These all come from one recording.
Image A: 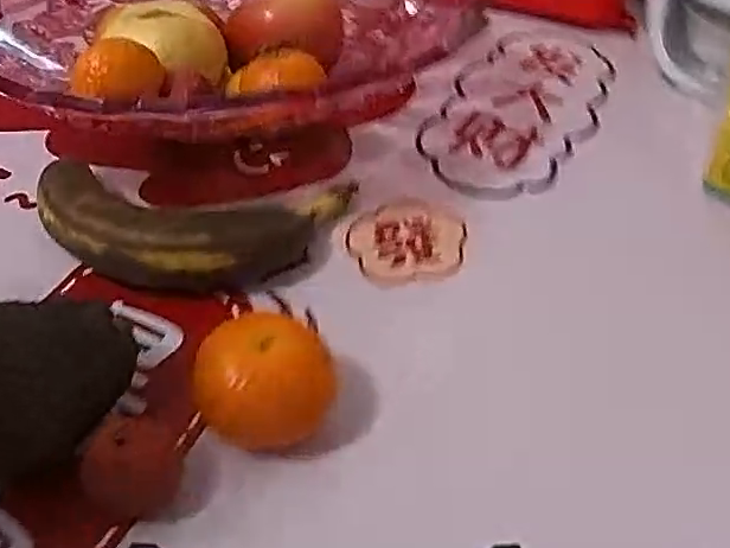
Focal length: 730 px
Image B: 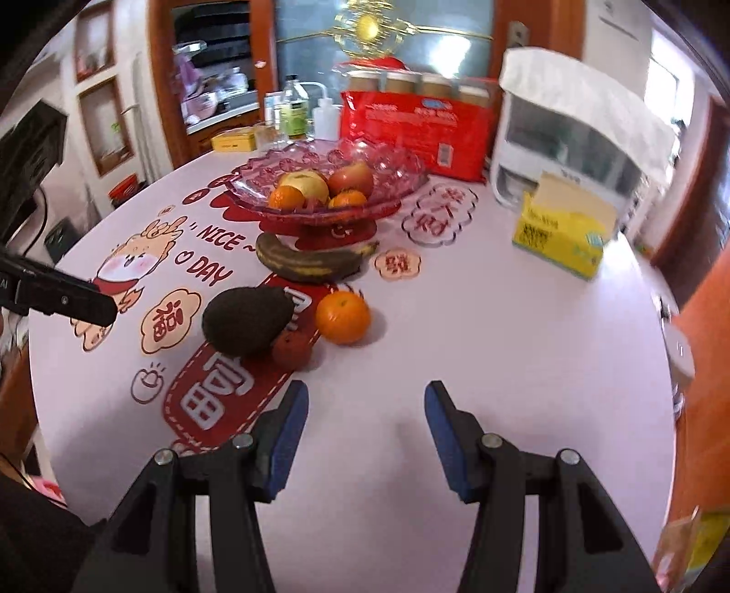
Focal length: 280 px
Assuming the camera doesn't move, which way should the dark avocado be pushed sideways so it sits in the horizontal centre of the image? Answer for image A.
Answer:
right
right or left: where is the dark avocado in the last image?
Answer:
left
